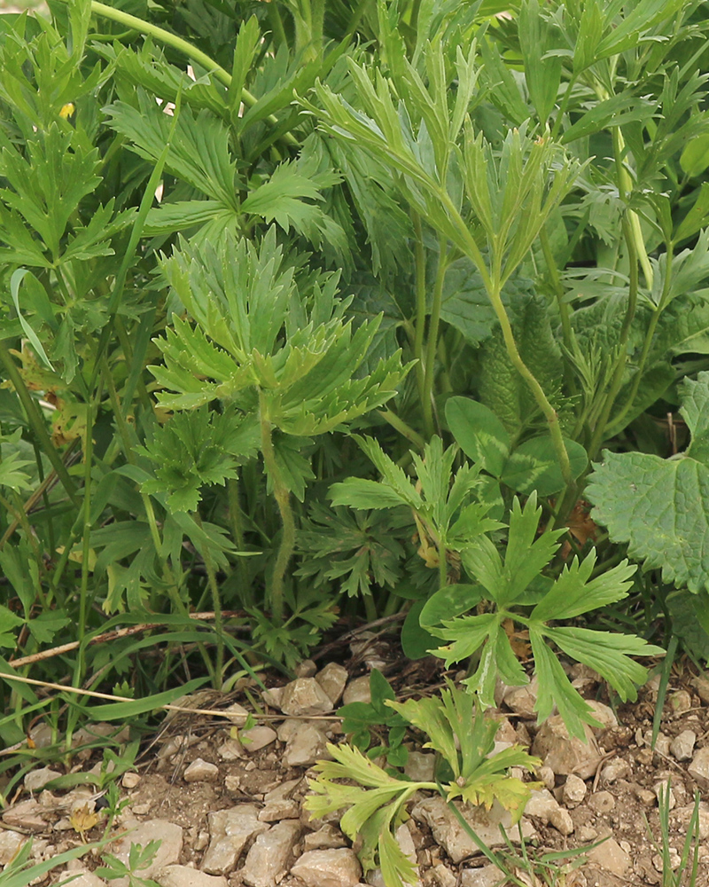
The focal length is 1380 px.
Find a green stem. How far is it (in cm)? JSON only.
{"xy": [508, 337], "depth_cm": 47.1}
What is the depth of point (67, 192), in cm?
47.7
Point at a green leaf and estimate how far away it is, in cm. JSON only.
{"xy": [184, 149], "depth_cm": 48.8}
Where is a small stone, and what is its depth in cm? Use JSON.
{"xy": [475, 820], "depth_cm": 48.7}
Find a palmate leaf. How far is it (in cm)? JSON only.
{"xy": [543, 610], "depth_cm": 48.0}
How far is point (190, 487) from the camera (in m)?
0.470
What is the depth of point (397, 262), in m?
0.521
